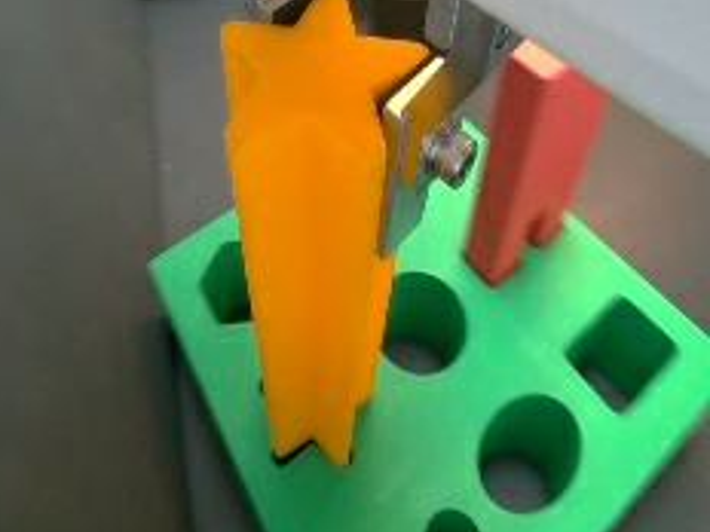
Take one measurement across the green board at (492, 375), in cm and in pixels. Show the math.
Physical span ≈ 23.6 cm
Edge pixels: (248, 488), (662, 298)
Span in the image = sqrt((662 - 248)^2 + (488 - 298)^2) = 456 px
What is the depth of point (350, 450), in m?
0.231
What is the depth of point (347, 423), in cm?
20.0
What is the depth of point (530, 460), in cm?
27.0
